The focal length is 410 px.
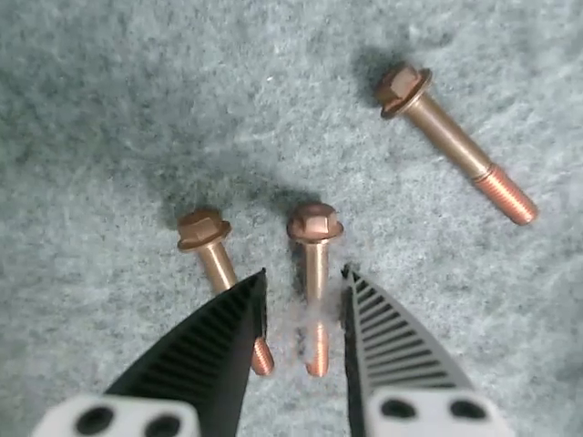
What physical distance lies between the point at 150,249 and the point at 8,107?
74 mm

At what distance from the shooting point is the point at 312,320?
17.2 cm

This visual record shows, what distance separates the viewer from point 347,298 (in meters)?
0.110

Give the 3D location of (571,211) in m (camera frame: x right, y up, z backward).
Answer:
(0.105, 0.002, -0.155)

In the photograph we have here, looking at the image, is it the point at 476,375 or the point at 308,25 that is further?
the point at 476,375

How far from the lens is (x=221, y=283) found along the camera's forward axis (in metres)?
0.161

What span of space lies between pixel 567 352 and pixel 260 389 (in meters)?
0.132

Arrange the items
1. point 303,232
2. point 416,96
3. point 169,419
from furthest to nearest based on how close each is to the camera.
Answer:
1. point 303,232
2. point 416,96
3. point 169,419

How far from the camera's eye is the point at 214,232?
152mm

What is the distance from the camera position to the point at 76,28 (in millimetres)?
145

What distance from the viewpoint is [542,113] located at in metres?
0.145

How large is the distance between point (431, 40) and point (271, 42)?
5.4cm

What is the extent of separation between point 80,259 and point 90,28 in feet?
0.294

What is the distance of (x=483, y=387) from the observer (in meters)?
0.180

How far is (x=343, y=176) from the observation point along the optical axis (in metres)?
0.155

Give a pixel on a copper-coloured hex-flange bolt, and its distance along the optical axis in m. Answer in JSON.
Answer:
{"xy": [316, 238], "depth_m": 0.150}

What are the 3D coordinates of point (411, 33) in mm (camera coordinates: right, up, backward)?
(41, 62, -140)

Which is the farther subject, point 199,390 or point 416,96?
point 416,96
